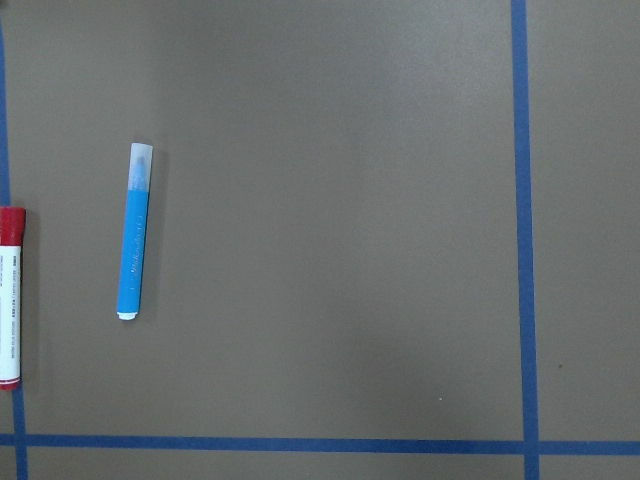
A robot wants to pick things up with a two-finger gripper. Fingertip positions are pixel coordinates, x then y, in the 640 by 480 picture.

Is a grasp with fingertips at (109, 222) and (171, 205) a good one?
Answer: Yes

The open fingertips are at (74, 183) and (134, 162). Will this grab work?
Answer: No

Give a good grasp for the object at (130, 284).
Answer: [[115, 229], [160, 234]]

